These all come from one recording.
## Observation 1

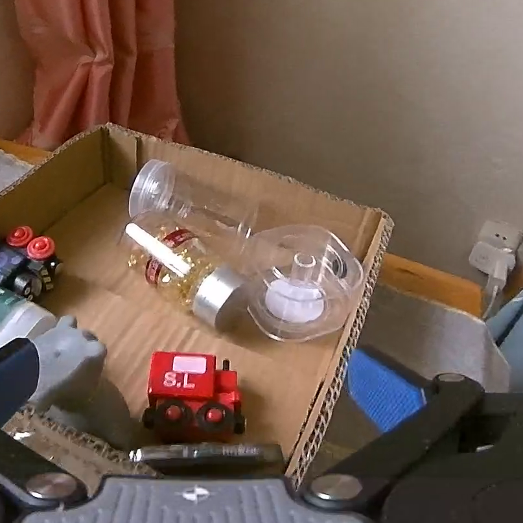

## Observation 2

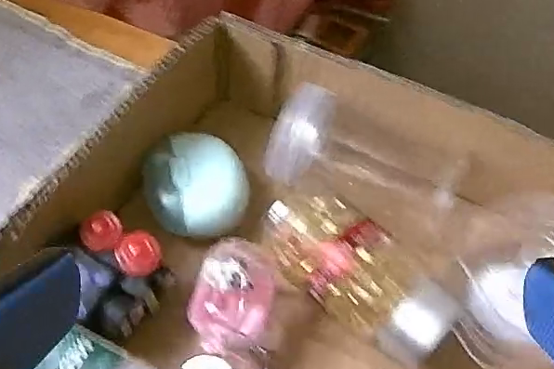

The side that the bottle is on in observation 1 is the left.
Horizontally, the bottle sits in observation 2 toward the right.
